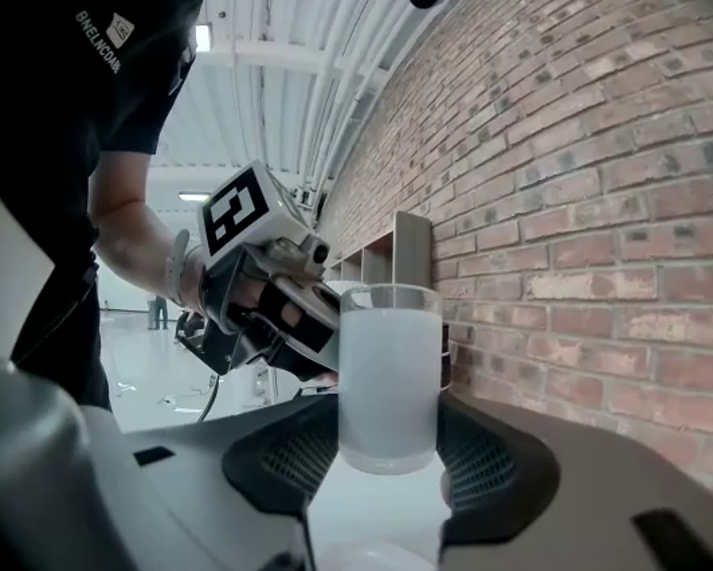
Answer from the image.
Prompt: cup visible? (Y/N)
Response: Y

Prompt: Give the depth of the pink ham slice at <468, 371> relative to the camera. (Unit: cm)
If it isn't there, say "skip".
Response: skip

